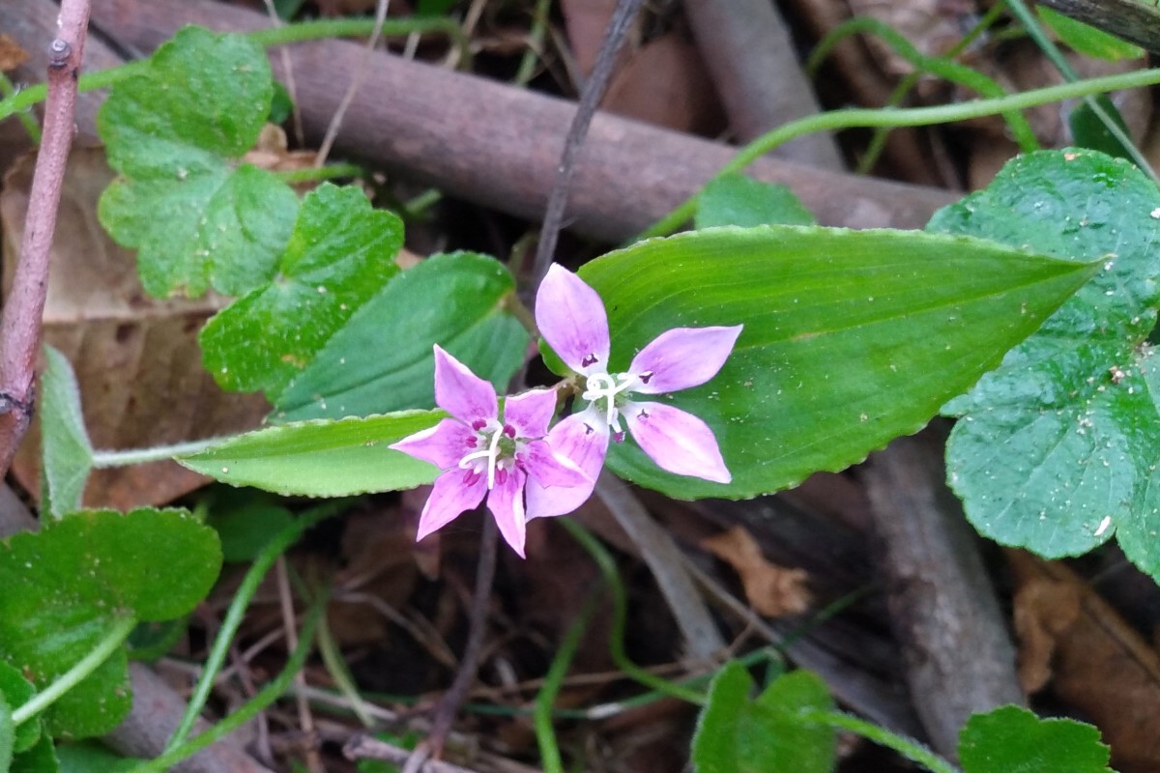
Comparing how far the pink petal at (683, 358) and the thin green stem at (239, 612) are from the camera, the nearer is the pink petal.
The broad green leaf at (820, 337) lies at roughly 5.9 in from the camera.
The breadth of the broad green leaf at (820, 337) is about 1.0 in.
As far as I can tell, the pink flower at (619, 391) is 5.9 in from the camera.
Between the pink petal at (683, 358) and the thin green stem at (239, 612), the distance is 3.0 in.
